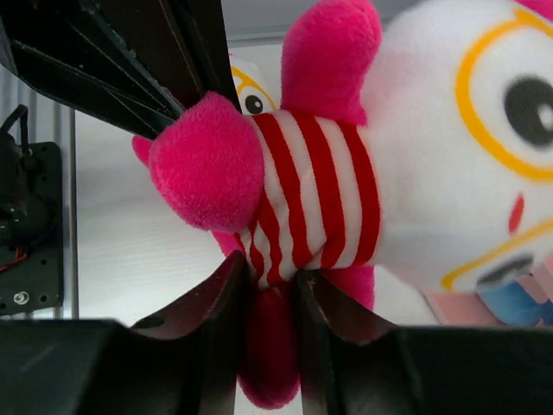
**Could you estimate how far the toy at <320, 190> is from the camera? No need to be exact.**
10 centimeters

**Let me know the depth of pixel <513, 354>. No need to be exact.**
3 centimeters

**Tell me how far into the scene pixel <424, 109> sits, measured from the camera. No need to be exact.**
10 centimeters

**Quick one: depth of pixel <85, 72>? No need to be exact.**
10 centimeters

**Is pixel <171, 186> more remote from the camera than pixel <520, 284>?**
No

**camera to pixel <280, 44> distance pls
No need to be exact.**
50 centimeters

**what is distance of pixel <326, 305> to the camera
No need to be exact.**
9 centimeters

